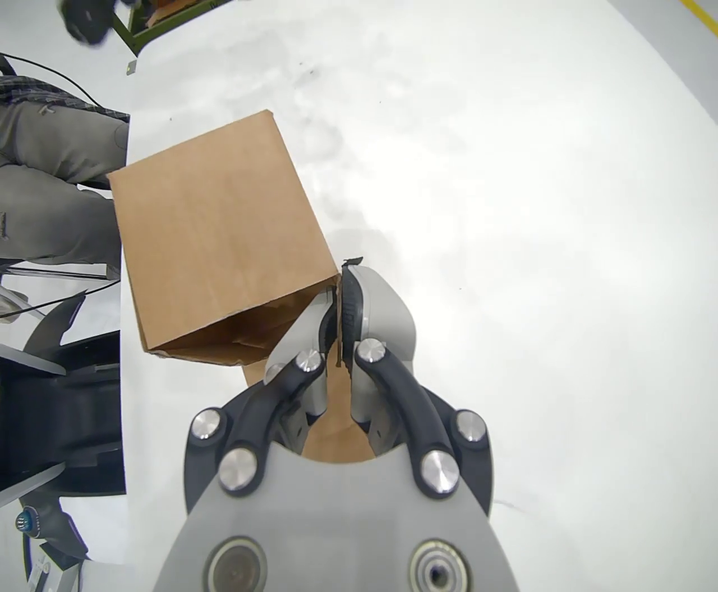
Which is closer to the camera if you compare the spot at <506, 342> and the spot at <115, 92>?
The spot at <506, 342>.
Measured from the camera, is the spot at <438, 350> farther than the spot at <107, 53>? Yes or no?
No.
In terms of depth, which comes first from the camera: the spot at <208, 95> or the spot at <569, 547>?
The spot at <569, 547>.
Estimate the distance from the camera to the spot at <391, 15>.
Approx. 0.295 m.
Please determine how far apart the spot at <569, 547> and the spot at <438, 350> are.
Approx. 0.157 m.
